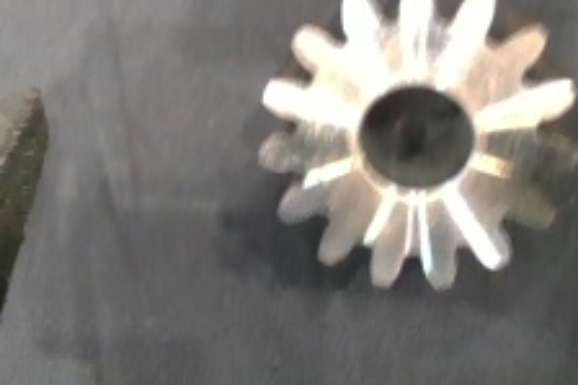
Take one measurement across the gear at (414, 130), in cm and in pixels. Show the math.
True span ≈ 3.7 cm
Edges: (296, 126), (561, 137)
Apparent span = √((561 − 296)² + (137 − 126)²) = 265 px
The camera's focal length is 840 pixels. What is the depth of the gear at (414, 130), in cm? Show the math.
Distance = focal length × true span / apparent span = 840 × 3.7 / 265 = 11.7 cm
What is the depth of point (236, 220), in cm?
14.2
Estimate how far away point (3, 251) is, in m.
0.11
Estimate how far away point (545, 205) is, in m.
0.12
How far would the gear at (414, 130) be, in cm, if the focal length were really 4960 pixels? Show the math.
Distance = focal length × true span / apparent span = 4960 × 3.7 / 265 = 69.3 cm
